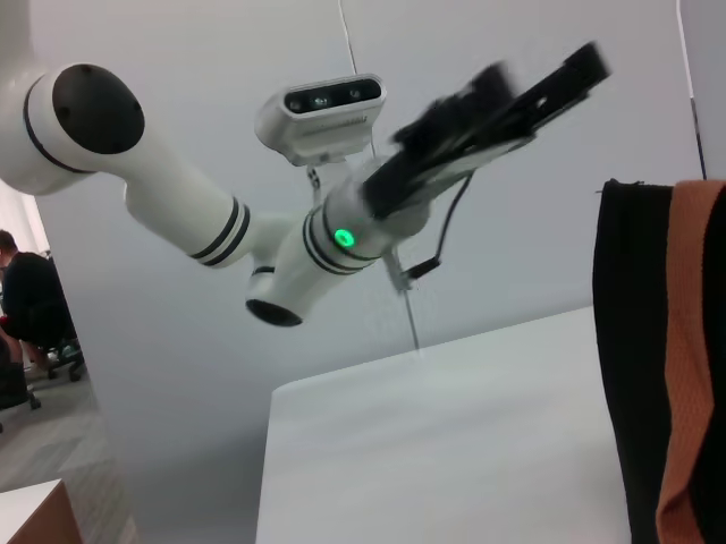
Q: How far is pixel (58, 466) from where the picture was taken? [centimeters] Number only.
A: 270.2
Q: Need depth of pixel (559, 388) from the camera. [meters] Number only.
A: 0.674
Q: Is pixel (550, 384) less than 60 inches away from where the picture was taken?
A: Yes.
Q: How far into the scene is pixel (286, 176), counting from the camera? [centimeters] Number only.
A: 80.8
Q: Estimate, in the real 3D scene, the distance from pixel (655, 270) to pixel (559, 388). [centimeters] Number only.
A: 39.2
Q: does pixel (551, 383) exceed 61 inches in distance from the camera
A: No.
